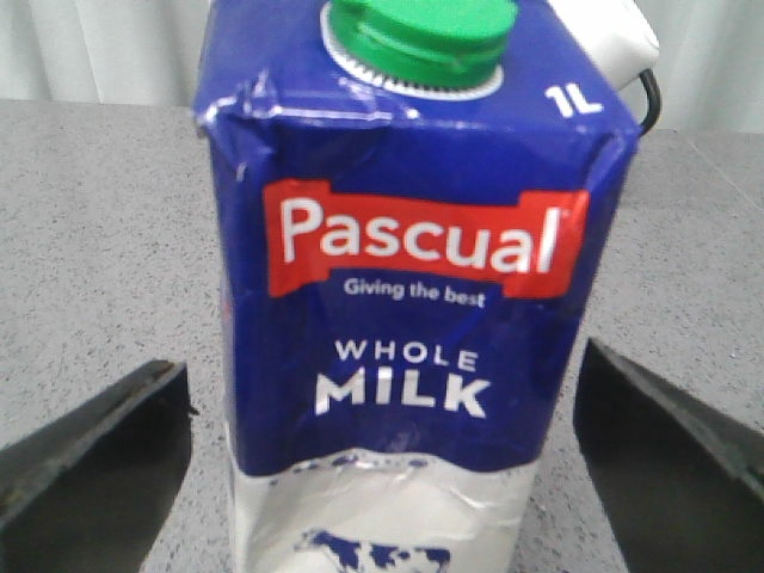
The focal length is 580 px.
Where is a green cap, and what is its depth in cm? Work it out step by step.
Location: (418, 36)
Edges: (342, 45), (505, 45)
Apparent span = 505 - 342 = 163 px
Physical span ≈ 2.6 cm
Depth = focal length * physical span / apparent span = 580 * 2.6 / 163 = 9.3 cm
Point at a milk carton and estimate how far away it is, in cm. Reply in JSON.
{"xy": [412, 310], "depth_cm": 10.7}
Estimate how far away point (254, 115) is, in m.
0.086
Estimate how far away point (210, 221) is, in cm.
41.5
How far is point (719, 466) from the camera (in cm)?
6.8
